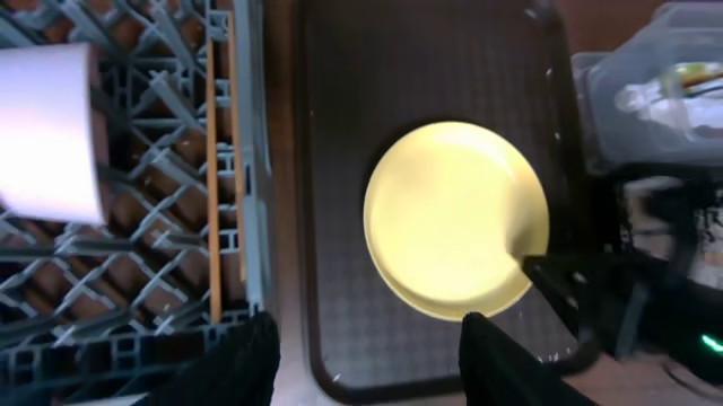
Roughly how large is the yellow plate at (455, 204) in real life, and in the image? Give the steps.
Physical size ≈ 19.1 cm
Edge pixels: (456, 123), (456, 319)
Size in pixels = 319 - 123 = 196 px
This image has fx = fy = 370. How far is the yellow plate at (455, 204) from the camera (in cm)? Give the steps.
Depth = focal length × physical size / size in pixels = 370 × 19.1 / 196 = 36.1 cm
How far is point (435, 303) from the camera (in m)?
0.344
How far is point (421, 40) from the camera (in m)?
0.381
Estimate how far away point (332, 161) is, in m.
0.345
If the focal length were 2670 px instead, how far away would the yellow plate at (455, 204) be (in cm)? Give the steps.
Depth = focal length × physical size / size in pixels = 2670 × 19.1 / 196 = 260.2 cm
